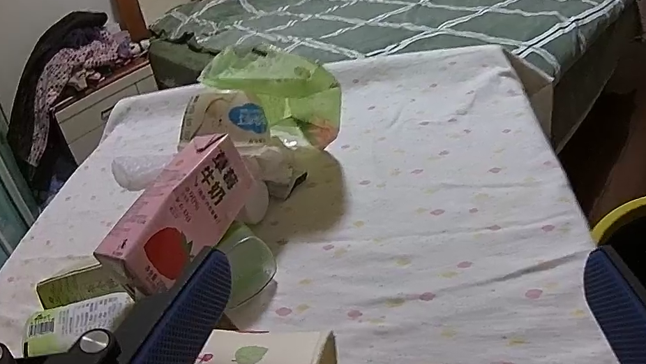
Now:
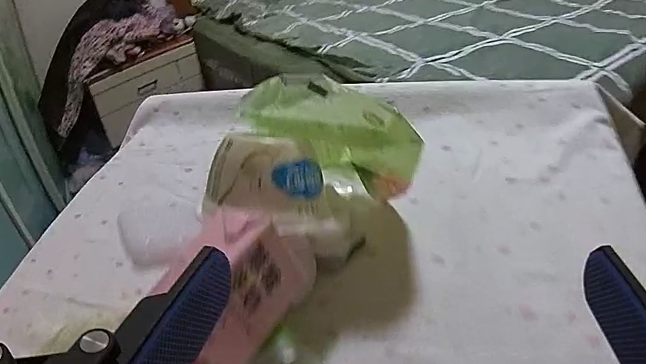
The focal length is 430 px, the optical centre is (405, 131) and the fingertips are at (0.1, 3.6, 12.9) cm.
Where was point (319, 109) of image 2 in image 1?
[262, 69]
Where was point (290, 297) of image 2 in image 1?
[246, 200]
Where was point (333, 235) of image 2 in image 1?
[277, 157]
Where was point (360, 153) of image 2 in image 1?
[296, 104]
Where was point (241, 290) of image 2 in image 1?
[208, 185]
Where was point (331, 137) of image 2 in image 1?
[273, 90]
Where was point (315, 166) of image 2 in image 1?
[261, 110]
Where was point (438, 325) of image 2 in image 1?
[365, 227]
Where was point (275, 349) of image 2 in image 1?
[236, 235]
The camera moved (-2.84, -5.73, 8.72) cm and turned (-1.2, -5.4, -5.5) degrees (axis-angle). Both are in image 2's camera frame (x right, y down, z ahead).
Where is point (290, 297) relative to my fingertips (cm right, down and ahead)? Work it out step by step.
In image 1: (246, 200)
Lens distortion: too large to triangulate
Depth ≈ 21.2 cm
Right of the camera ≈ -6.2 cm
Down from the camera ≈ 8.9 cm
From the fingertips = (right, down, depth) - fingertips = (-6.2, 8.9, 21.2) - (0.1, 3.6, 12.9) = (-6.3, 5.3, 8.3) cm
Between the fingers? no
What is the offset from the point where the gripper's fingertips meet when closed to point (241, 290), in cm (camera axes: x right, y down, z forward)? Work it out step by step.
In image 1: (208, 185)
Lens distortion: too large to triangulate
Depth ≈ 18.2 cm
Right of the camera ≈ -7.8 cm
Down from the camera ≈ 7.5 cm
From the fingertips = (right, down, depth) - fingertips = (-7.8, 7.5, 18.2) - (0.1, 3.6, 12.9) = (-7.9, 3.9, 5.3) cm
Between the fingers? no
